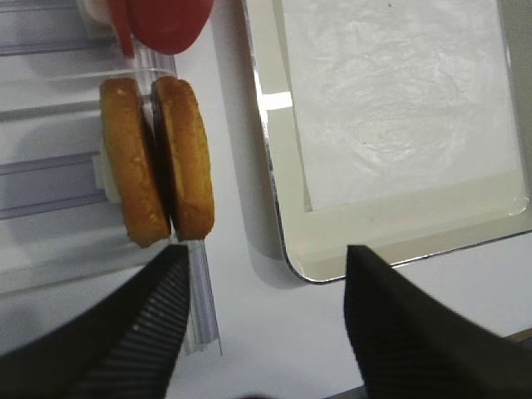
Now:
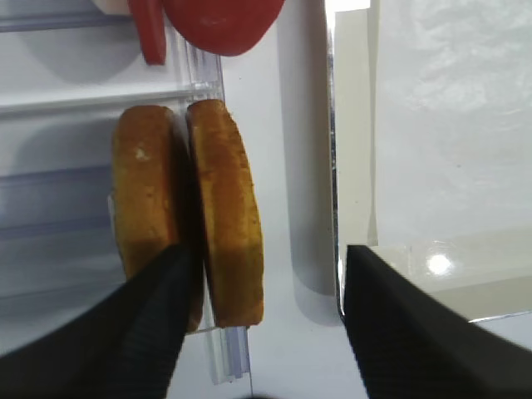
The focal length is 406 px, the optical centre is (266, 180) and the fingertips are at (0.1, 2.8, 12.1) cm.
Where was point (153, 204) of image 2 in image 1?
[130, 117]
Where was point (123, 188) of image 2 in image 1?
[109, 109]
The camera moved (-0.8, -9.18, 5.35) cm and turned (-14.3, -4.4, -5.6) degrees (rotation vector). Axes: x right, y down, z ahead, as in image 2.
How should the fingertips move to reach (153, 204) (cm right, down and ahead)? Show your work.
Same point in image 1: (130, 117)
Lens distortion: small
Corrected for the turn = (130, 117) rotated by (14.3, 4.4, 5.6) degrees = (167, -3)
Parallax in y = -3 - 204 = -207 px
Pixels from centre = -3 - 180 = -183 px
Depth = (focal length * move down - pixels from centre * move ahead) / parallax = (406 * (-9.18) - (-183) * 5.35) / (-207) = (-3727.08 - (-979.05)) / (-207) = -2748.03 / (-207) = 13.3 cm
Right of the camera = (x - centre x) * depth / focal length = (153 - 266) * 13.3 / 406 = -3.7 cm
Down from the camera = (y - centre y) * depth / focal length = (204 - 180) * 13.3 / 406 = 0.8 cm
Offset = (right, down, depth) - fingertips = (-3.7, 0.8, 13.3) - (0.1, 2.8, 12.1) = (-3.8, -2.0, 1.2) cm
Would closing now pinch that exact spot? no
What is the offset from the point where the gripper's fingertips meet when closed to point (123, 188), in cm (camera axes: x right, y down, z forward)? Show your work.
Same point in image 1: (109, 109)
Lens distortion: small
Corrected for the turn = (109, 109) rotated by (14.3, 4.4, 5.6) degrees = (146, -14)
Parallax in y = -14 - 188 = -202 px
Pixels from centre = -14 - 180 = -194 px
Depth = (focal length * move down - pixels from centre * move ahead) / parallax = (406 * (-9.18) - (-194) * 5.35) / (-202) = (-3727.08 - (-1037.9)) / (-202) = -2689.18 / (-202) = 13.3 cm
Right of the camera = (x - centre x) * depth / focal length = (123 - 266) * 13.3 / 406 = -4.7 cm
Down from the camera = (y - centre y) * depth / focal length = (188 - 180) * 13.3 / 406 = 0.3 cm
Offset = (right, down, depth) - fingertips = (-4.7, 0.3, 13.3) - (0.1, 2.8, 12.1) = (-4.8, -2.5, 1.2) cm
Would closing now pinch that exact spot? no
